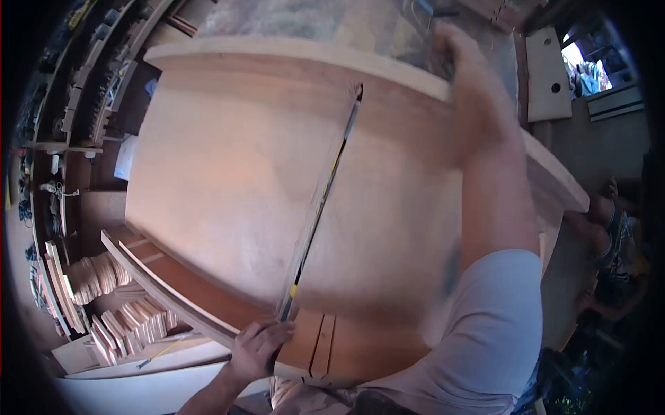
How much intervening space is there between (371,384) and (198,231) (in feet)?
1.40

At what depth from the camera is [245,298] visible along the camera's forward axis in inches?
15.82

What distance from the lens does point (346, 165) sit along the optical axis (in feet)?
1.21

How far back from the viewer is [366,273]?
38.2 cm

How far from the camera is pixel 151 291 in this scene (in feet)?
0.99

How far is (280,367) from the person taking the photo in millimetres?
223

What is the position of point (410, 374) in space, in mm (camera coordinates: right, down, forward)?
(74, 162, 143)

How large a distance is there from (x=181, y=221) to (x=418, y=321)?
1.854 ft

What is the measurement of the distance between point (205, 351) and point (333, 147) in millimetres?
1997

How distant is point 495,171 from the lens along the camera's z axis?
16.1 cm

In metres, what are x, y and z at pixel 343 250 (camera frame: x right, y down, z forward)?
(0.021, 0.086, 0.383)

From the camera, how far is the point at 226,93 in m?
0.36

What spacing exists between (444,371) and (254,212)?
0.38m

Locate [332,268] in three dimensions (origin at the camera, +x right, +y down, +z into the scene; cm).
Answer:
(-0.1, 12.1, 38.4)

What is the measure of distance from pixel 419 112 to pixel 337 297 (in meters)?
0.37

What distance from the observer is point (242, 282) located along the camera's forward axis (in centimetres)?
39.8

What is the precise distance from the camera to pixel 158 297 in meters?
0.30
